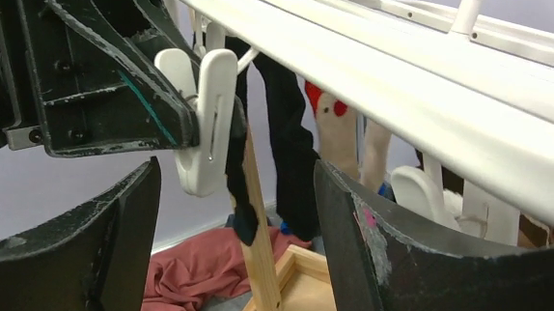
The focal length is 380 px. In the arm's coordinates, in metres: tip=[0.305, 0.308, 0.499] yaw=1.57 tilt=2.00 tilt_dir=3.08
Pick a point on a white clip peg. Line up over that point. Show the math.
White clip peg: at (201, 164)
Spot straight below the gripper: (238, 170)
Error right in the image ≈ -0.011 m
Error up in the image ≈ -0.015 m
Image right, in the arm's axes = (cos(yaw), sin(yaw)) = (cos(1.57), sin(1.57)) = (0.001, 1.000)
Image up, in the arm's axes = (-sin(yaw), cos(yaw)) = (-1.000, 0.001)
Move = error right × image right + error up × image up = -0.011 × (0.001, 1.000) + (-0.015) × (-1.000, 0.001) = (0.015, -0.011) m
New position = tip + move = (0.305, 0.308) + (0.015, -0.011) = (0.320, 0.297) m
Length of the move = √(0.015² + (-0.011)²) = 0.019 m
Lined up already (within 0.02 m)? 0.019 < 0.02, so yes
